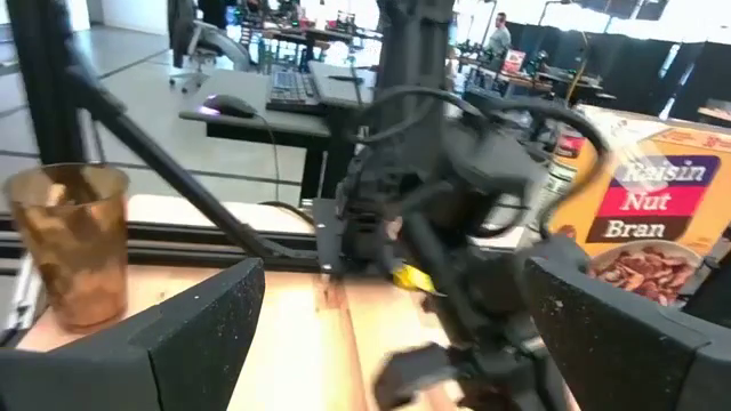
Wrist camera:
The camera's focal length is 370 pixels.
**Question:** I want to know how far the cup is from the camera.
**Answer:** ~36.4 cm

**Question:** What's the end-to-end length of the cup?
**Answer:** ~16.8 cm

